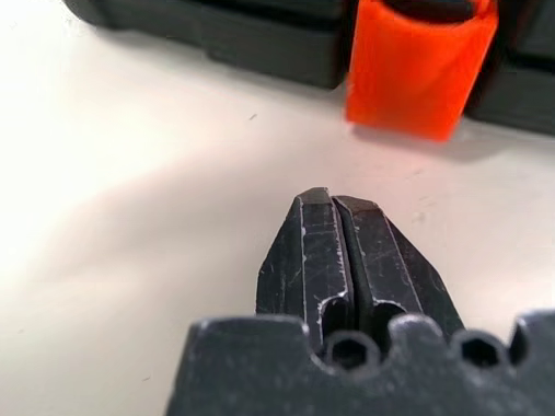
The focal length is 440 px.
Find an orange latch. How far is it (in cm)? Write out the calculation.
Location: (421, 57)
Edges: (352, 43), (482, 65)
Size in the image = √((482 - 352)² + (65 - 43)²) = 132 px
Physical size ≈ 2.7 cm
Distance = focal length × physical size / size in the image = 440 × 2.7 / 132 = 9.0 cm
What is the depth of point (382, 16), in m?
0.08
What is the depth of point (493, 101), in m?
0.10
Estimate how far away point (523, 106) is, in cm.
10.0
